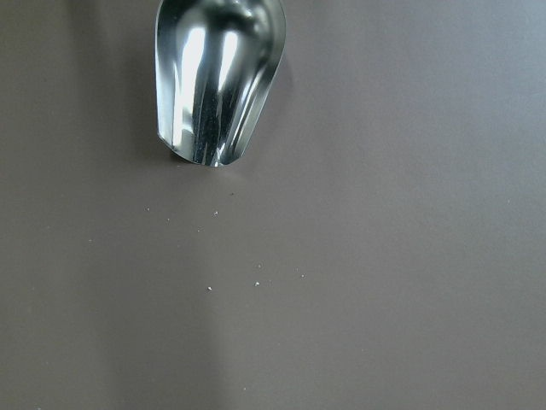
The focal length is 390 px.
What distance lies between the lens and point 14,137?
32.7 cm

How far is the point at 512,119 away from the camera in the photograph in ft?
1.097

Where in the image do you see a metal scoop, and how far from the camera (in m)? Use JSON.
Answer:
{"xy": [217, 77], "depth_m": 0.309}

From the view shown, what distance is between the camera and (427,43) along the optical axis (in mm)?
334

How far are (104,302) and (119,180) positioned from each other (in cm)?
10.2

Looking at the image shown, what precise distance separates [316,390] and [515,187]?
9.44 inches

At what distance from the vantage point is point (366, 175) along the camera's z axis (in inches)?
13.08

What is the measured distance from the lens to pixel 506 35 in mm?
335

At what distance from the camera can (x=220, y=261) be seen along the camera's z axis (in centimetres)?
32.9

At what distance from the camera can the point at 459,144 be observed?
33.3 cm

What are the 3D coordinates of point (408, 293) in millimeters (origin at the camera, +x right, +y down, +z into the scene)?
(113, 75, 332)

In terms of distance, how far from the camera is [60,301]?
326 mm

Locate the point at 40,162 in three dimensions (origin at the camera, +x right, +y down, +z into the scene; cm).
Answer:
(-19.4, -3.4, 32.7)

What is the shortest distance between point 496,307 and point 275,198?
208mm

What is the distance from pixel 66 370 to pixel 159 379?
78 mm
